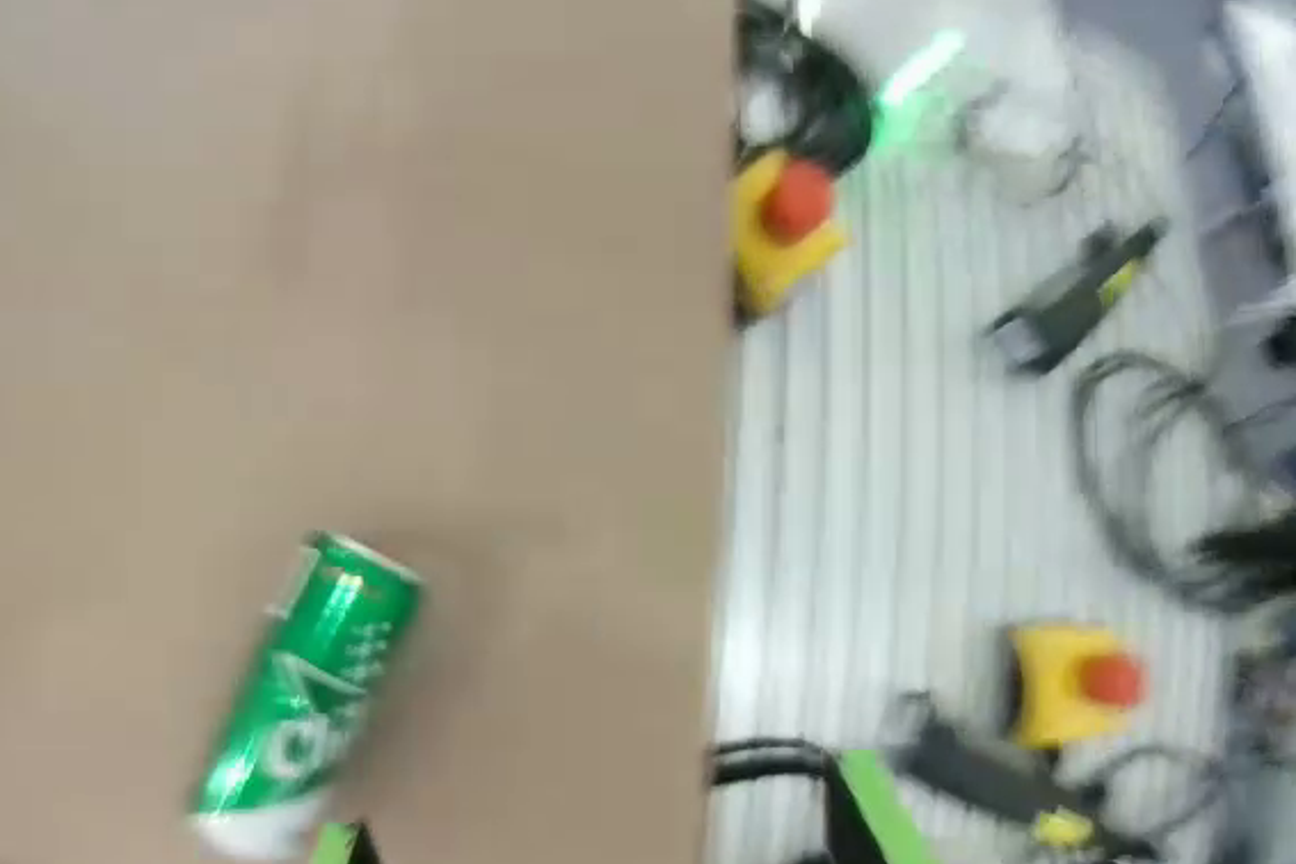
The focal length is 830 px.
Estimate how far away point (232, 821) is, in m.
0.290
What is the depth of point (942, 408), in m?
0.530
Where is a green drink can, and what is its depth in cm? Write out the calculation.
Position in the image: (344, 611)
Endpoints: (246, 678), (359, 728)
Span in pixels = √((359 − 246)² + (728 − 678)²) = 124 px
True span ≈ 4.8 cm
Depth = focal length × true span ÷ span in pixels = 830 × 4.8 ÷ 124 = 32.1 cm
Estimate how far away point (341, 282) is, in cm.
36.4
